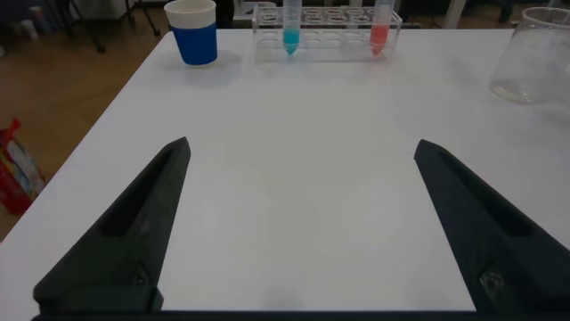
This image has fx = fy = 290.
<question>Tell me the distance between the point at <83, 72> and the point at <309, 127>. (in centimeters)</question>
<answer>225.4 centimeters</answer>
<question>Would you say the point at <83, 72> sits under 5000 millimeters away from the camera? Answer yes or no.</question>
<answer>Yes</answer>
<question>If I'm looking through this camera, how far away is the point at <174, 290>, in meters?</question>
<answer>0.222 meters</answer>
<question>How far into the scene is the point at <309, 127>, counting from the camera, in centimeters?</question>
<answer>36.8 centimeters</answer>
